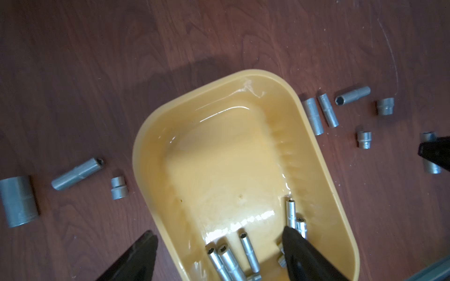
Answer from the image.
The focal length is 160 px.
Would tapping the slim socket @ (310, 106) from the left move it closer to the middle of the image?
no

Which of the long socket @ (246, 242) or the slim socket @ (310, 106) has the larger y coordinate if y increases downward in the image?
the long socket

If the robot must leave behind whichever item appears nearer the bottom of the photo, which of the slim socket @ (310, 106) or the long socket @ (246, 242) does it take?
the slim socket

